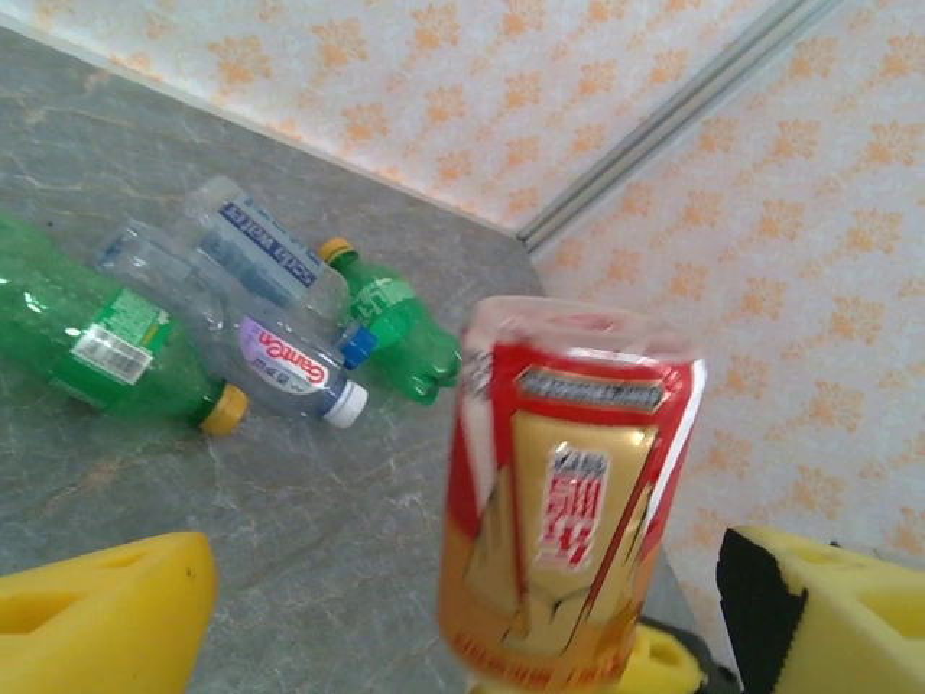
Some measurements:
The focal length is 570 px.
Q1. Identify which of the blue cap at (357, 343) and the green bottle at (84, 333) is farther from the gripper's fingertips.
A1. The blue cap

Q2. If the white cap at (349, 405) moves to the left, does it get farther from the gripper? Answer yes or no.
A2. Yes

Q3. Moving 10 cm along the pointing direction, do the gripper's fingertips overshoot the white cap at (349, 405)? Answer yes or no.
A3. No

